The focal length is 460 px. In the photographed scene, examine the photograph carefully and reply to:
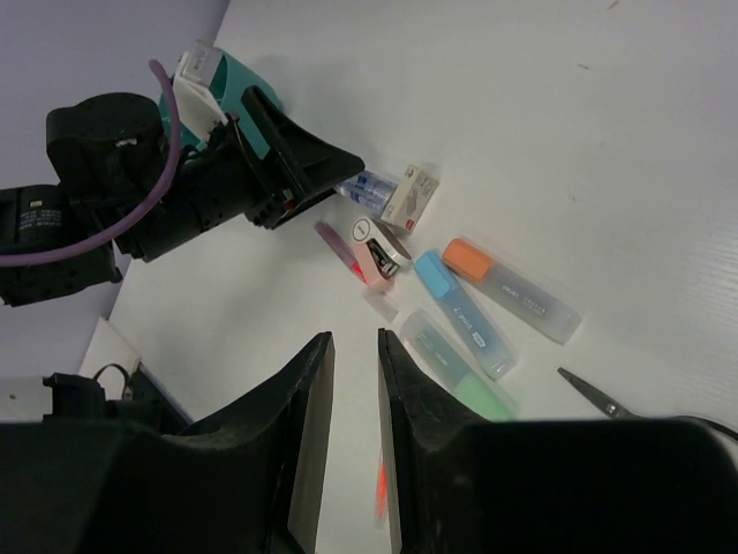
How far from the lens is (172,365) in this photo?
0.61 meters

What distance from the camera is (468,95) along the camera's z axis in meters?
0.41

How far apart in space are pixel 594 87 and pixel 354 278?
253 mm

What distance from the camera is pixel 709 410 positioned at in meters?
0.25

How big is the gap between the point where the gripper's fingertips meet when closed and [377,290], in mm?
263

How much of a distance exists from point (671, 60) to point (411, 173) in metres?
0.20

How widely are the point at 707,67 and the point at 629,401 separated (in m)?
0.22

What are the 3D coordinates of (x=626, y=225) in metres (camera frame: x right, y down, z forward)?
(0.170, -0.036, 0.300)

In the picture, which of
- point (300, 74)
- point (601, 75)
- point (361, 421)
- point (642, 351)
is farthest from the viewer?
point (300, 74)

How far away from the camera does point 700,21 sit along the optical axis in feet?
0.99

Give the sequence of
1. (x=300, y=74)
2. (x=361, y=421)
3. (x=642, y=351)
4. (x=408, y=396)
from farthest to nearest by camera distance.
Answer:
(x=300, y=74), (x=361, y=421), (x=642, y=351), (x=408, y=396)

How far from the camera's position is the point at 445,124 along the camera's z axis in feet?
1.36

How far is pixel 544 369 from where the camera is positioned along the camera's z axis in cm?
31.2

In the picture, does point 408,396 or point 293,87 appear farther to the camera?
point 293,87

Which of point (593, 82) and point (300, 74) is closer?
point (593, 82)

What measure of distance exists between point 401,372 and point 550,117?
31.6 cm

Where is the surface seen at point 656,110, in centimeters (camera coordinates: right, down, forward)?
(19.3, -11.5, 30.5)

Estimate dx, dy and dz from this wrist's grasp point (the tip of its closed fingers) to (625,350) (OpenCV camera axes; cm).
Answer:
(16.5, 2.5, 13.5)

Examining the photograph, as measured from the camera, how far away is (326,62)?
0.55 meters

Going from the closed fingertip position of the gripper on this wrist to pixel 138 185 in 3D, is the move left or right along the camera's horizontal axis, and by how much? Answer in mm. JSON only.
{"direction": "left", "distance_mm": 152}

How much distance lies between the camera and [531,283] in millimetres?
328

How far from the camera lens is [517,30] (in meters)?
0.39

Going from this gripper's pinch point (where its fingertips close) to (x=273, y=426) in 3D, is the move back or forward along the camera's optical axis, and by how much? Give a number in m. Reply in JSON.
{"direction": "back", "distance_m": 0.072}

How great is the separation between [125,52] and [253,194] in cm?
50.1

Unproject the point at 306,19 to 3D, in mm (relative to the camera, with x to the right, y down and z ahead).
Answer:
(-86, -345, 597)

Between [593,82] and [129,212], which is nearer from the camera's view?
[129,212]

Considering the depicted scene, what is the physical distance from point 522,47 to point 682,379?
285 mm
